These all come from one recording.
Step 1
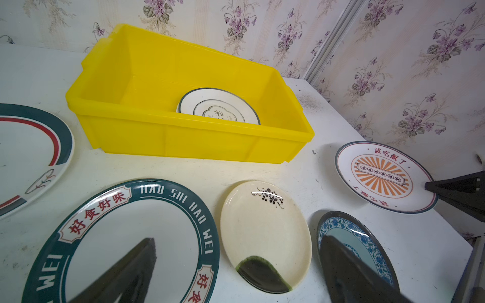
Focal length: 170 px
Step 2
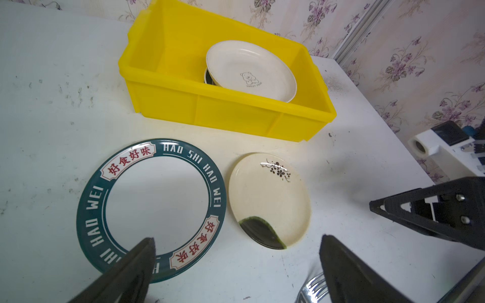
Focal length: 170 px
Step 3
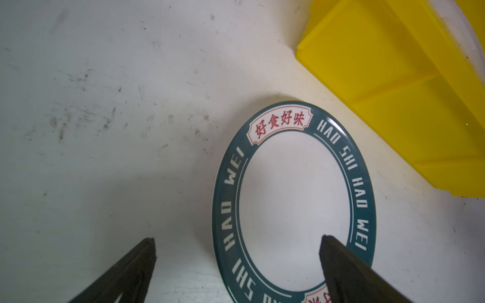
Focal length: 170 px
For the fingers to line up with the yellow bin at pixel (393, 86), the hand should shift 158 mm right.
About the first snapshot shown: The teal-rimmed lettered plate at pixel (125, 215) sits 195 mm from the gripper's fingertips.
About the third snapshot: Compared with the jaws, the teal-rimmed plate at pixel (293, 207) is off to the right.
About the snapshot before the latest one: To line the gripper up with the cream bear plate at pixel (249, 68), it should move 29 mm right and 67 mm up.
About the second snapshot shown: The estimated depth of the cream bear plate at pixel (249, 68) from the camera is 398 mm.
